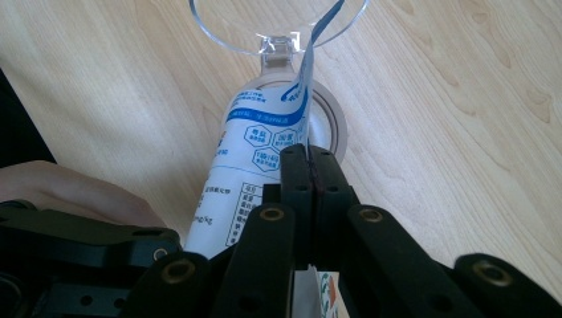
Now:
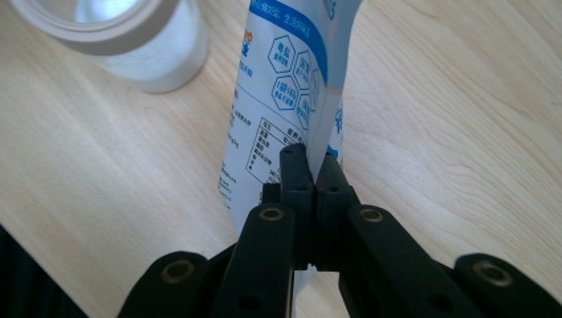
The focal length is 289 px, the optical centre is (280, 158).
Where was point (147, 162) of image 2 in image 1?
hidden
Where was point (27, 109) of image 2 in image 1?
[158, 176]
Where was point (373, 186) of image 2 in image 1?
hidden
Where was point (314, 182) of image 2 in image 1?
on the gripper
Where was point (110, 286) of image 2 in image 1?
out of view
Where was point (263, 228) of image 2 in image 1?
on the gripper
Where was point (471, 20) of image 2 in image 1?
[536, 178]
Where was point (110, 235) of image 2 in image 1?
hidden
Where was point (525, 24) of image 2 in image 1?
out of view
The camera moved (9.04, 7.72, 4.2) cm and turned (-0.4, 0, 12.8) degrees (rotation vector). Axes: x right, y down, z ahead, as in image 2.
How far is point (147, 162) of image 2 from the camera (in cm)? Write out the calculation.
Match in image 1: hidden, so can't triangulate
Depth by eye: about 22.3 cm
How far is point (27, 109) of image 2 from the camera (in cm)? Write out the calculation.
Match in image 1: (158, 176)
Lens distortion: small
With the camera's turn undone = (158, 176) rotated by (0.4, 0, -12.8) degrees = (165, 201)
Disparity in x = 165 - 27 = 138 px
Pixels from centre = 165 - 280 = -115 px
Depth = (focal length * move right - pixels from centre * move ahead) / disparity = (289 * 9.04 - (-115) * 4.2) / 138 = (2612.56 - (-483)) / 138 = 3095.56 / 138 = 22.4 cm
